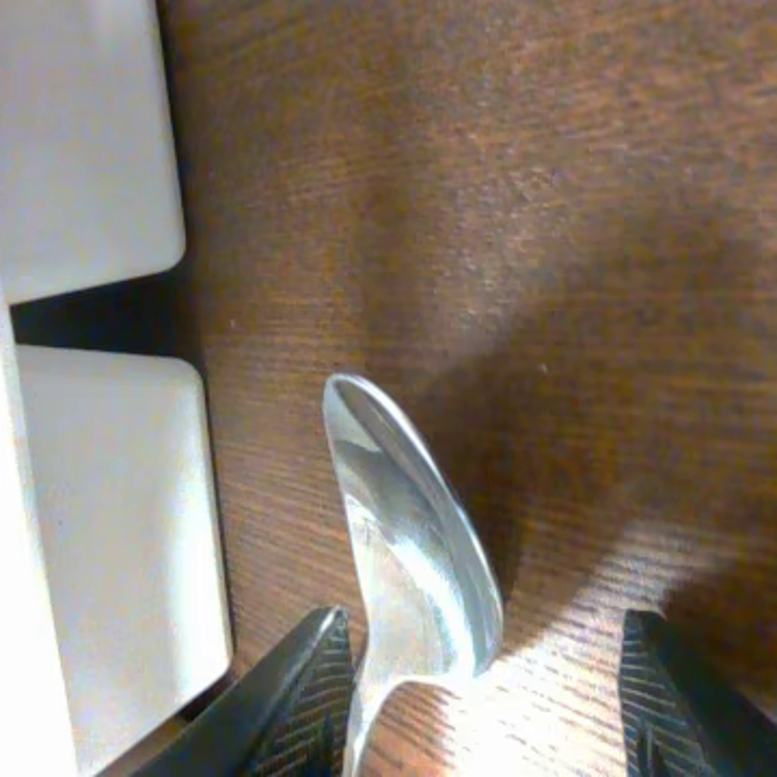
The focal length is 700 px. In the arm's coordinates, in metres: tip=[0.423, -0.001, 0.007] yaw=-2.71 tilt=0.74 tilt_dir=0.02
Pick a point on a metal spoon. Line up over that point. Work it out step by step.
Metal spoon: pixel (430, 592)
Going straight down, the gripper lands at: (550, 600)
Error right in the image ≈ -0.019 m
Error up in the image ≈ -0.002 m
Image right, in the arm's axes = (cos(yaw), sin(yaw)) = (cos(-2.71), sin(-2.71)) = (-0.908, -0.418)
Image up, in the arm's axes = (-sin(yaw), cos(yaw)) = (0.418, -0.908)
Move = error right × image right + error up × image up = -0.019 × (-0.908, -0.418) + (-0.002) × (0.418, -0.908) = (0.016, 0.010) m
Target = tip + move = (0.423, -0.001) + (0.016, 0.010) = (0.439, 0.009) m
Length of the move = √(0.016² + 0.010²) = 0.019 m
Already lined up (within 0.02 m)? 0.019 < 0.02, so yes
